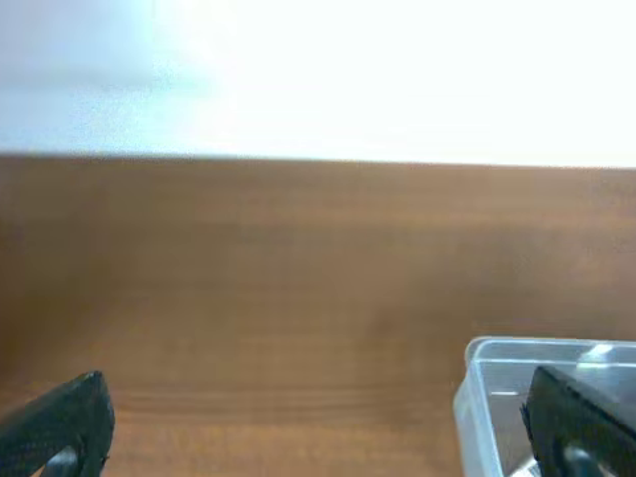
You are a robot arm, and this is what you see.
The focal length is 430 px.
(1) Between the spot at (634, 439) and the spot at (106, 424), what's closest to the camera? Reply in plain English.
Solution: Looks like the spot at (634, 439).
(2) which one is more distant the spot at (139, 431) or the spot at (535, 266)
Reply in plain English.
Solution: The spot at (535, 266), it's more distant.
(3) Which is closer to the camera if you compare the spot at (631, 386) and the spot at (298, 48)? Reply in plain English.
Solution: It looks like the spot at (631, 386) is nearer.
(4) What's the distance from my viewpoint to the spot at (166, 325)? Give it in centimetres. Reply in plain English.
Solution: 49.1 centimeters from the camera.
